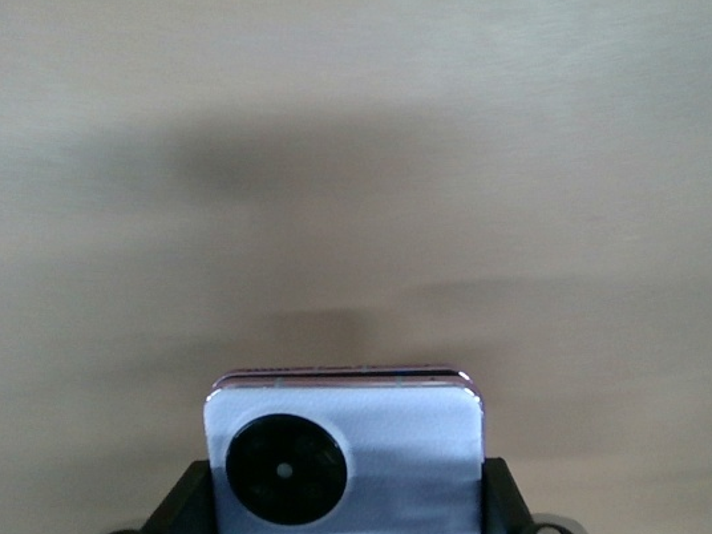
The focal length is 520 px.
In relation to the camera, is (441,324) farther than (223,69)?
Yes

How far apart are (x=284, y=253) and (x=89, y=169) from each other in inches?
3.19

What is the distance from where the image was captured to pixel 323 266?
209 millimetres

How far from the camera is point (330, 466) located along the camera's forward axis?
12.8 centimetres

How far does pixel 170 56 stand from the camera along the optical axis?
190 millimetres

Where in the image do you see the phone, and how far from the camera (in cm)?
(393, 431), 12.6 cm

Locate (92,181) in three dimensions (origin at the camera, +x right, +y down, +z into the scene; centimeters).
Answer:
(-10.2, -3.3, 20.6)

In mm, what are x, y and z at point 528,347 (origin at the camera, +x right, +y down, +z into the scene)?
(73, 34, 212)

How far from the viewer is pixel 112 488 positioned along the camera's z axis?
25.0cm

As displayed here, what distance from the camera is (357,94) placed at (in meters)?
0.19

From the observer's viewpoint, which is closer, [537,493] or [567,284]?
[567,284]

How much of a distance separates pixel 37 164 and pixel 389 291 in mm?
146

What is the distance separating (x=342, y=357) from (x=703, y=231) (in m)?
0.15

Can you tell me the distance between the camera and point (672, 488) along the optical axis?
0.23 m

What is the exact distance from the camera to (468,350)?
21.4 cm

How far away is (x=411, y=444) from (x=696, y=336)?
0.15 meters

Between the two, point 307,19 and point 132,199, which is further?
point 132,199

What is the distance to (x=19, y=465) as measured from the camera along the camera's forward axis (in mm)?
250
